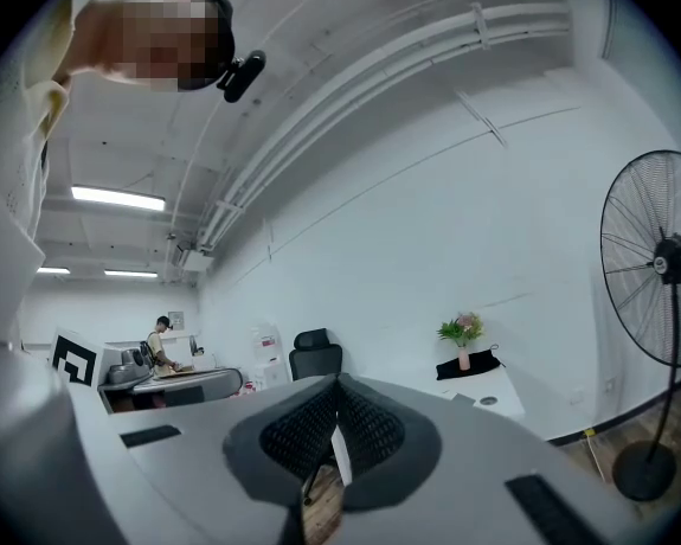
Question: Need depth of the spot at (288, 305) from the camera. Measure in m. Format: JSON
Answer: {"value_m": 1.81}

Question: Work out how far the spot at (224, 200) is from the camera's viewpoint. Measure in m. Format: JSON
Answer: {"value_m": 1.78}

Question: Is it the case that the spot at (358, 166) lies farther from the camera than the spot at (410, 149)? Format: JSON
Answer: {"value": true}

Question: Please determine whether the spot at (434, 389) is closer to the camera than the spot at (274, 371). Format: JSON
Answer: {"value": true}

